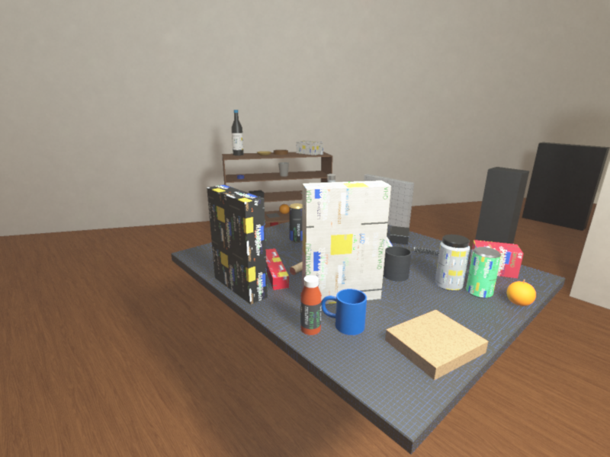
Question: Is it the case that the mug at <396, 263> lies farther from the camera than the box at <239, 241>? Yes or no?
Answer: Yes

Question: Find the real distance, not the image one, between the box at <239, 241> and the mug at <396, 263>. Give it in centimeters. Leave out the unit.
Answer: 44

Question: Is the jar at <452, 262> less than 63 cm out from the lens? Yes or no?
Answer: No

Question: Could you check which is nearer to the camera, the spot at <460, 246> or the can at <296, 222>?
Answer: spot at <460, 246>

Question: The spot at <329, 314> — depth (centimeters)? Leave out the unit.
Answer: 81

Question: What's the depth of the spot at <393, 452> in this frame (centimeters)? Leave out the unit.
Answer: 120

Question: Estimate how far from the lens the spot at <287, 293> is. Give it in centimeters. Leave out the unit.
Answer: 94

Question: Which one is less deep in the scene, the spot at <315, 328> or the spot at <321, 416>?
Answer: spot at <315, 328>

